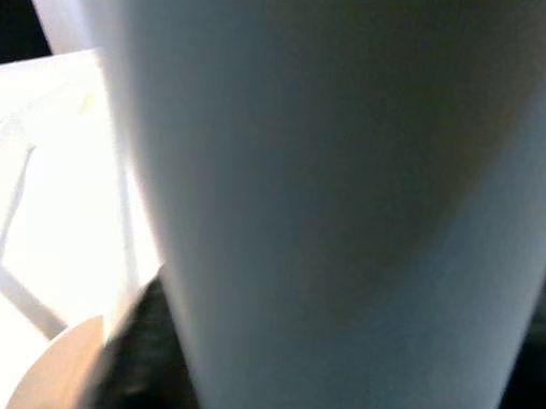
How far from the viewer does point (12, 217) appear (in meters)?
0.22

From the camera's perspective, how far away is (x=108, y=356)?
62mm

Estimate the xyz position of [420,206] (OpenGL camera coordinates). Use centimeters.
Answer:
(1.7, 0.0, -5.0)

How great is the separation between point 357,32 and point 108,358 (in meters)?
0.05

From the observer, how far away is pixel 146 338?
62 mm

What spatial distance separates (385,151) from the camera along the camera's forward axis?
4.7 cm

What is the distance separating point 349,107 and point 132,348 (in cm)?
4.4

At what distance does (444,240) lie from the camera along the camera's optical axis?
0.05m

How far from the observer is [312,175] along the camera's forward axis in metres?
0.05

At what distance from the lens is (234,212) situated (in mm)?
51

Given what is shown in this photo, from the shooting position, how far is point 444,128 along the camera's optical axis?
4.7cm

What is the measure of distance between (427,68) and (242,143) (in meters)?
0.02

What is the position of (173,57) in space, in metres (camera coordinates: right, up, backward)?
(-0.011, 0.016, -0.046)

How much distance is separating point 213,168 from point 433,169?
0.03 meters

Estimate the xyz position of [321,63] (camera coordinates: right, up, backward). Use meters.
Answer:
(0.005, 0.014, -0.043)

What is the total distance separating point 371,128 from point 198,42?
0.02 m

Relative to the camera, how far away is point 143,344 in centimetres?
6.2
